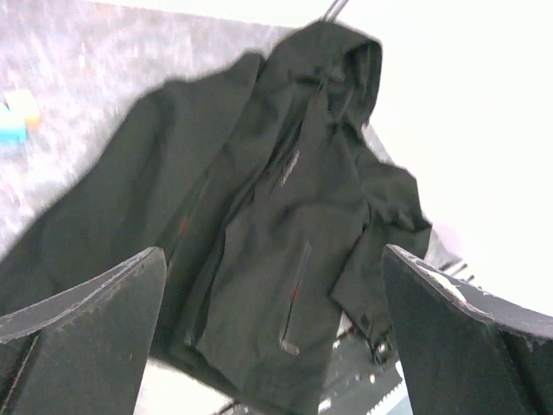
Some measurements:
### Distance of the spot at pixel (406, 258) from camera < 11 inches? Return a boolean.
True

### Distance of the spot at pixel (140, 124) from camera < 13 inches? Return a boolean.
False

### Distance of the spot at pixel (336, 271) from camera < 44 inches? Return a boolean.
True

